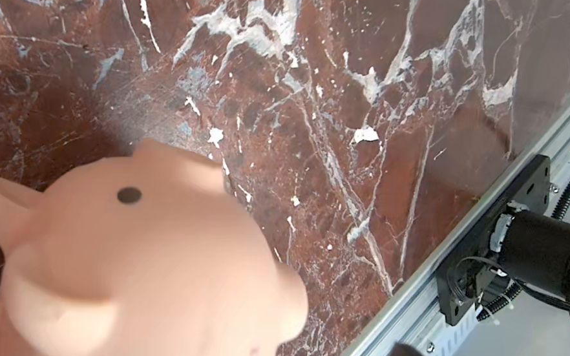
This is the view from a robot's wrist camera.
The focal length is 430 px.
Q: Camera distance of the surface at (440, 212)?
A: roughly 17.2 inches
Q: Has the surface at (55, 21) got more than 2.6 inches of space between it and the camera? Write 1 for yes and 0 for no.
A: 1
Q: Is it the surface at (448, 194) or the surface at (160, 137) that's closer to the camera?
A: the surface at (160, 137)
Q: What's the distance from my viewpoint to the surface at (440, 102)?
A: roughly 15.3 inches
Q: Is the surface at (400, 164) nearer the camera than the surface at (63, 185), or is it the reverse?
A: the surface at (63, 185)
Q: Estimate the true distance between the surface at (448, 194) and the surface at (400, 164).
A: roughly 3.5 inches
